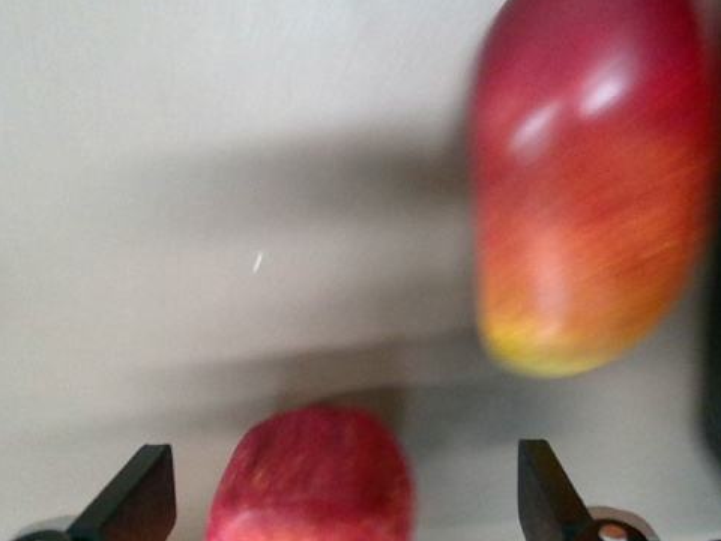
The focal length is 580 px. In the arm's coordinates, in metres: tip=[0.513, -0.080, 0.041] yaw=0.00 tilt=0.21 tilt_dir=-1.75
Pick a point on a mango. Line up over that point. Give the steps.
Mango: at (594, 163)
Where the gripper would land: (362, 367)
Offset right in the image ≈ 0.060 m
Offset up in the image ≈ 0.083 m
Image right, in the arm's axes = (cos(yaw), sin(yaw)) = (cos(0.00), sin(0.00)) = (1.000, 0.000)
Image up, in the arm's axes = (-sin(yaw), cos(yaw)) = (0.000, 1.000)
Move = offset right × image right + offset up × image up = 0.060 × (1.000, 0.000) + 0.083 × (0.000, 1.000) = (0.060, 0.083) m
New position = tip + move = (0.513, -0.080) + (0.060, 0.083) = (0.573, 0.003) m
Length of the move = √(0.060² + 0.083²) = 0.102 m
Lined up already (within 0.02 m)? 0.102 ≥ 0.02, so no
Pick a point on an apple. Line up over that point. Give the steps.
Apple: at (307, 501)
Where the gripper would land: (362, 367)
Offset right in the image ≈ -0.012 m
Offset up in the image ≈ -0.010 m
Image right, in the arm's axes = (cos(yaw), sin(yaw)) = (cos(0.00), sin(0.00)) = (1.000, 0.000)
Image up, in the arm's axes = (-sin(yaw), cos(yaw)) = (0.000, 1.000)
Move = offset right × image right + offset up × image up = -0.012 × (1.000, 0.000) + (-0.010) × (0.000, 1.000) = (-0.012, -0.010) m
New position = tip + move = (0.513, -0.080) + (-0.012, -0.010) = (0.501, -0.090) m
Length of the move = √((-0.012)² + (-0.010)²) = 0.016 m
Lined up already (within 0.02 m)? 0.016 < 0.02, so yes
